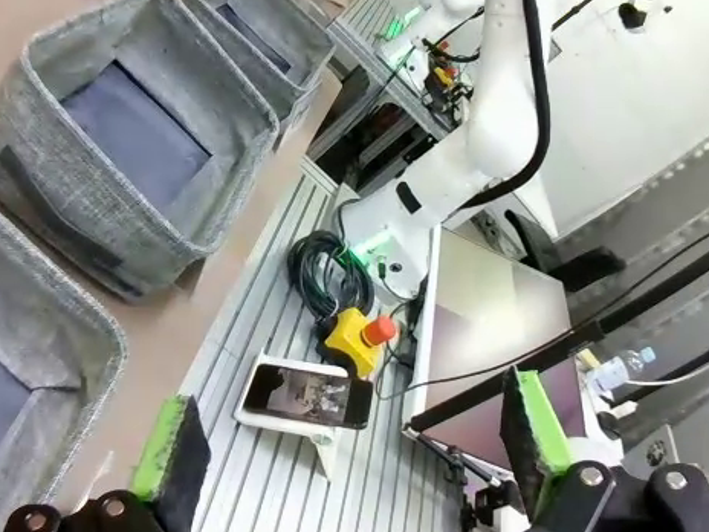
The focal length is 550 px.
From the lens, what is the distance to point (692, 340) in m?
2.598

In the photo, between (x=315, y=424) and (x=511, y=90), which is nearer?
(x=315, y=424)

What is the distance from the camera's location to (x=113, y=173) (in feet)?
1.185

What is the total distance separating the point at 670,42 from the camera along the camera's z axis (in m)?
2.905

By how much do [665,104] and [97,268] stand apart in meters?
3.698

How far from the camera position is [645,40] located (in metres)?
2.938

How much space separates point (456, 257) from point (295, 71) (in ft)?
1.695

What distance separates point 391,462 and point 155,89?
610 millimetres

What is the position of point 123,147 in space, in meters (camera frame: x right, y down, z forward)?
(-0.234, -0.120, 0.519)

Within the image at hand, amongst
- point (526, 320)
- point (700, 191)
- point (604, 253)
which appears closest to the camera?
point (526, 320)

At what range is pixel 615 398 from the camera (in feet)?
4.530

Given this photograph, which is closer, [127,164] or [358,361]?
[127,164]

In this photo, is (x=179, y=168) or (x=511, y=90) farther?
(x=511, y=90)

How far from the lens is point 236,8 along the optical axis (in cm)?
86.2

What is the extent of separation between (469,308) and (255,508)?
0.616 m

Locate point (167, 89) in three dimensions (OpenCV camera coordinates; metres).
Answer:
(-0.216, -0.204, 0.594)

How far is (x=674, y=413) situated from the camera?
8.099 feet

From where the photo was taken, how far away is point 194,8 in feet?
2.078

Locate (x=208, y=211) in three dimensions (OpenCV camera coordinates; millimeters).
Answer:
(-146, -54, 542)

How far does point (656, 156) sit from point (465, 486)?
10.969 ft

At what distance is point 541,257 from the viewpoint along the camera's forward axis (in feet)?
8.824

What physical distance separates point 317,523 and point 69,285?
1.508 ft

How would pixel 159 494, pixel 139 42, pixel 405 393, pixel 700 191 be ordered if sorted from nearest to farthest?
pixel 159 494, pixel 139 42, pixel 405 393, pixel 700 191
